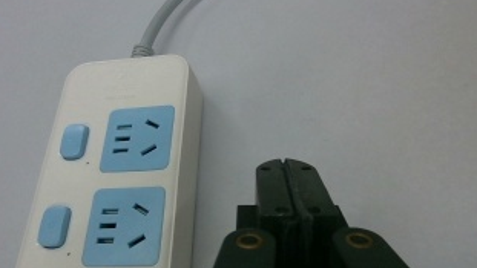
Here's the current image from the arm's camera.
How long is the blue switch at (75, 132) physically? A rough figure will do. 19 millimeters
distance from camera to the power strip? A rough figure will do. 142 millimeters
